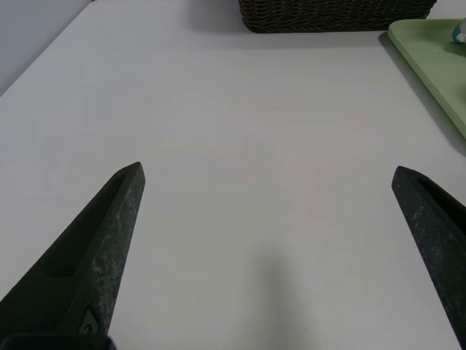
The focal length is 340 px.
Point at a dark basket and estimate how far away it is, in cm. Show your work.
Location: (275, 13)
Endpoints: (242, 13), (428, 13)
Span in the image = 428 - 242 = 186 px
Actual span ~ 23.5 cm
Distance from the camera = focal length * actual span / span in the image = 340 * 23.5 / 186 = 43.0 cm
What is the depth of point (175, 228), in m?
0.214
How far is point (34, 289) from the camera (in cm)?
7.0
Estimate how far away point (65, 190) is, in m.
0.241
